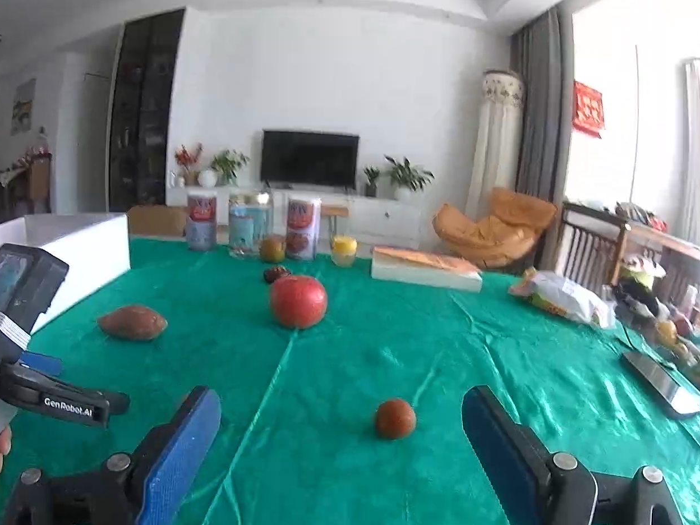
> Turn the picture a full 360 degrees. Is the sweet potato now to the right or left of the book?
1: left
2: right
1: left
> Someone faces the lens and wants the sweet potato. Starting from the small brown fruit at (394, 418), which way should they reach, their right or left?
1: right
2: left
1: right
> Taking x as the pixel column, increasing rightward, which object would argmin over x return: the book or the apple?
1: the apple
2: the book
1: the apple
> From one position equally far from both, which of the apple or the small brown fruit at (394, 418) would still fit entirely in the frame at a tighter zoom?
1: the small brown fruit
2: the apple
1: the small brown fruit
